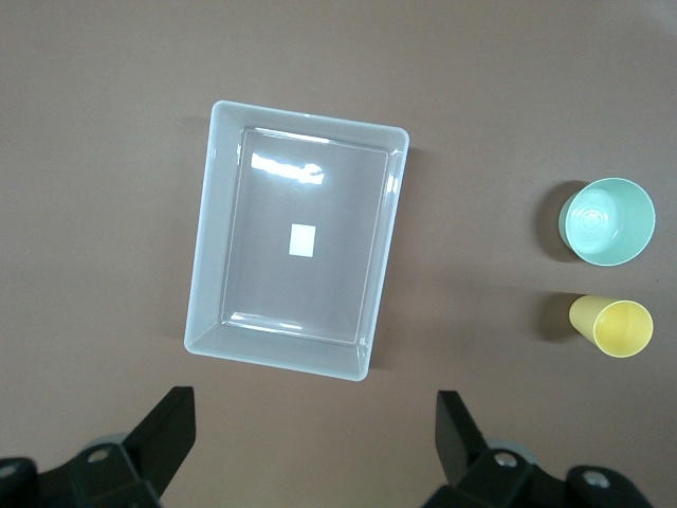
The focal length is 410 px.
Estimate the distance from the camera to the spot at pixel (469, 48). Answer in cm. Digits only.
57.3
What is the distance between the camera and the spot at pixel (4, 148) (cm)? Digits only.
60.8
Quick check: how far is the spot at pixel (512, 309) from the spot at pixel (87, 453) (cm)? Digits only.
60.7
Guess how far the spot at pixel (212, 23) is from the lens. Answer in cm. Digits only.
57.9
